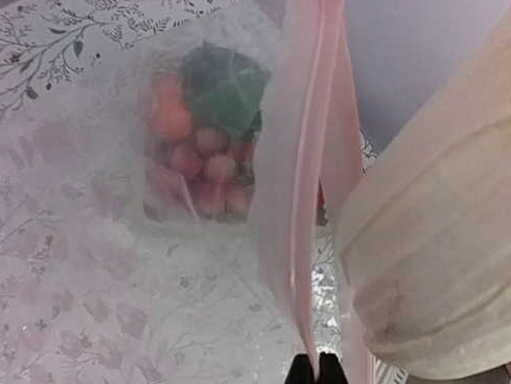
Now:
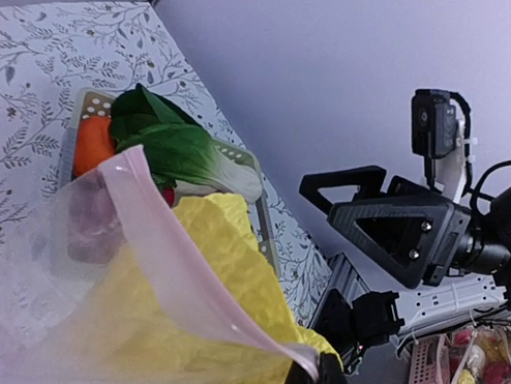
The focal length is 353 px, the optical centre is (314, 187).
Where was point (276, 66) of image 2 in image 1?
[354, 8]
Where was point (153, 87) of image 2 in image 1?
[227, 40]
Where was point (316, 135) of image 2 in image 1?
[400, 75]
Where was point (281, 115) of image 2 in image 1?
[364, 57]
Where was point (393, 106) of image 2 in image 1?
[479, 43]
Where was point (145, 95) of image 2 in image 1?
[212, 51]
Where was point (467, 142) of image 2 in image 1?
moved
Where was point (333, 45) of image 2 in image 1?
out of view
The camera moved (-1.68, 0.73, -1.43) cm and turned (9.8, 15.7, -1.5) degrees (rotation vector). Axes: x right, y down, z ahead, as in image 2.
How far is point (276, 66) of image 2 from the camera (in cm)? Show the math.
Match in image 1: (354, 8)
Lens distortion: too large to triangulate
Depth by eye: about 66.9 cm
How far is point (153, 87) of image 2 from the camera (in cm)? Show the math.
Match in image 1: (227, 40)
Lens distortion: too large to triangulate
Depth by eye: about 53.9 cm
